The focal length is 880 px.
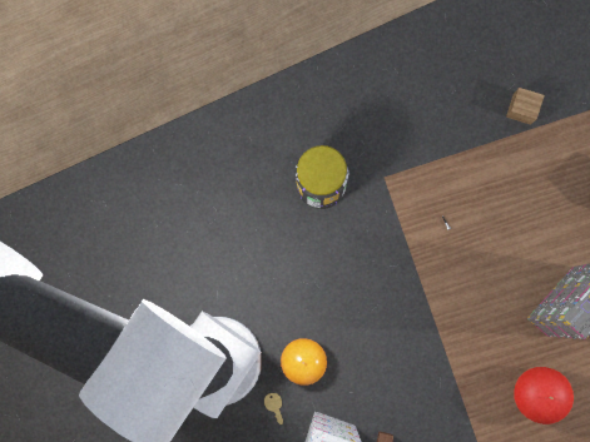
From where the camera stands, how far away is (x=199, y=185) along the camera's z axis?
4.209 feet

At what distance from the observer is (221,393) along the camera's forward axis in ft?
3.633

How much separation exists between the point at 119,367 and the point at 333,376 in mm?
537

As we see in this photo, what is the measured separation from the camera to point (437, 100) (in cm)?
128.9

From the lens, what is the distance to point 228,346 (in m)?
1.098

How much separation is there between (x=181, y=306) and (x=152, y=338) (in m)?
0.508

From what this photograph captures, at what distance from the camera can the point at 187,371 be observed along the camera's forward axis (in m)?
0.762

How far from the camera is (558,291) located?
1.216m

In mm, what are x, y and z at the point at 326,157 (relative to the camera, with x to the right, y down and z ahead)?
(40, -83, 1142)

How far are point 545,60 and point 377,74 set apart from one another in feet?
0.784

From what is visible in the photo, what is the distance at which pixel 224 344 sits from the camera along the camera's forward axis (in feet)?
3.602

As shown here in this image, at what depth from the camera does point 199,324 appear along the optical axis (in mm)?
1119

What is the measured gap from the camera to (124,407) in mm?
751

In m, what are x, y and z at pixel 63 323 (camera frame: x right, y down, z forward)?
(-0.217, 0.097, 0.812)

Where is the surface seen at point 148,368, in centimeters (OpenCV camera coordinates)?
(-12.6, 12.8, 75.4)
